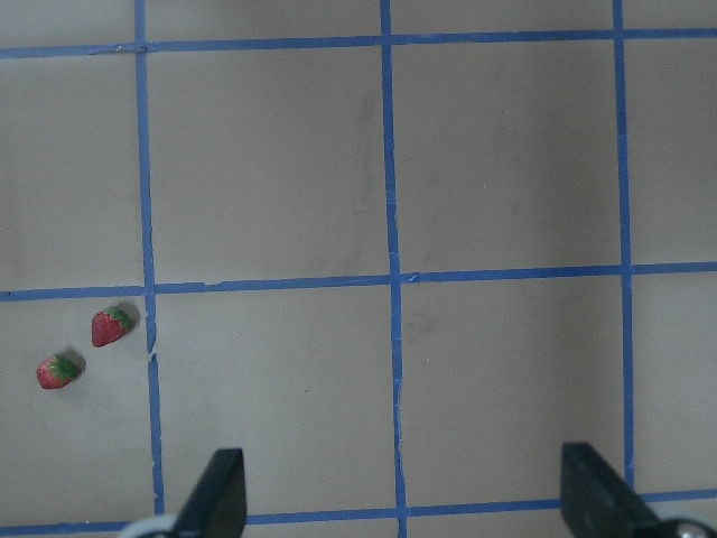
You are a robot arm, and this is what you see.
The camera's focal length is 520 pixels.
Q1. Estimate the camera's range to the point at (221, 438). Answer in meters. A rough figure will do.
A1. That's 0.52 meters.

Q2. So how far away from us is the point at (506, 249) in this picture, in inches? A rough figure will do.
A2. Approximately 21 inches.

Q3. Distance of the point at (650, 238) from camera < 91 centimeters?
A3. yes

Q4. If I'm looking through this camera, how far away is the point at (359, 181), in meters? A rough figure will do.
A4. Close to 0.52 meters.

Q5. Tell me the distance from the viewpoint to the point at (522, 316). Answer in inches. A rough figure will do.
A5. Close to 21 inches.

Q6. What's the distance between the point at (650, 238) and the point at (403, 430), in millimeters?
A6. They're about 317 millimeters apart.

